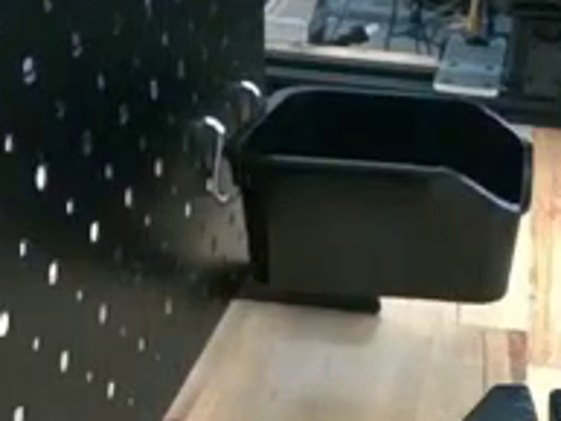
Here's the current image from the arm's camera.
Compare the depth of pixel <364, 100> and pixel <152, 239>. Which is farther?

Pixel <364, 100>.

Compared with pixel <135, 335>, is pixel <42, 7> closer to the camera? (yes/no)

Yes.

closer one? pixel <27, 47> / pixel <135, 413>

Pixel <27, 47>.

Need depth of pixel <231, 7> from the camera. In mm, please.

373 millimetres.

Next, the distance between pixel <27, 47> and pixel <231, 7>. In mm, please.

155 millimetres.

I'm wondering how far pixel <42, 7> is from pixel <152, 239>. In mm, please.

105 millimetres.

